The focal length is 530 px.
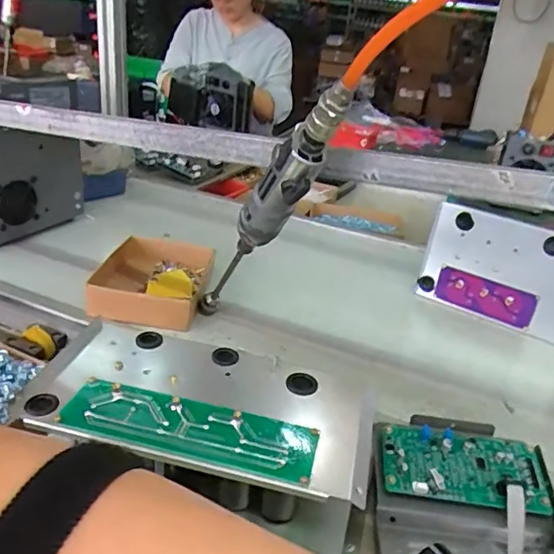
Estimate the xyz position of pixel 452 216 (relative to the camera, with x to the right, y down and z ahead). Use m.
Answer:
(0.259, -0.089, 0.785)

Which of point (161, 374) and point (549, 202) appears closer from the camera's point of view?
point (549, 202)

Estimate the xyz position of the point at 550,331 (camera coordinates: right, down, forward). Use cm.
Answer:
(38.4, 7.6, 74.5)

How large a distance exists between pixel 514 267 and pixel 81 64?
201.7cm

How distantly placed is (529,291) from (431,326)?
0.142 metres

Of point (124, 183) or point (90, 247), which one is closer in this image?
point (90, 247)

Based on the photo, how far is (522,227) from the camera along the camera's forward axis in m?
0.730

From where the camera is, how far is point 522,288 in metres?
0.753

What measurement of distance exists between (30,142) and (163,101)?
806 millimetres

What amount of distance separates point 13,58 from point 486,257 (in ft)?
7.343

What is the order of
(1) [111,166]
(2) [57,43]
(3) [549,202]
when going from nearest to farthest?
1. (3) [549,202]
2. (1) [111,166]
3. (2) [57,43]

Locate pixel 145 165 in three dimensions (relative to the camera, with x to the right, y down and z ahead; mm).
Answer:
(-308, -261, 1243)

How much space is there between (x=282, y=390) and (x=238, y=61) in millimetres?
1766

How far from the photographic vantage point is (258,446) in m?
0.429

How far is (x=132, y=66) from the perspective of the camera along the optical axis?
2.648 metres

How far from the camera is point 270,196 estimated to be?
1.531ft

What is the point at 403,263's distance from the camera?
947 millimetres

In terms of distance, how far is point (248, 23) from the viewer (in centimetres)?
184.0

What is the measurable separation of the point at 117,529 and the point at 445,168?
14.32 inches

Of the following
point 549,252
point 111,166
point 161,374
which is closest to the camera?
point 161,374

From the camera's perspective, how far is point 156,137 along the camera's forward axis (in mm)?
519

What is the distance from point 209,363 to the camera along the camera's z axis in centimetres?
52.1

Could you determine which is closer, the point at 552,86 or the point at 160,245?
the point at 160,245
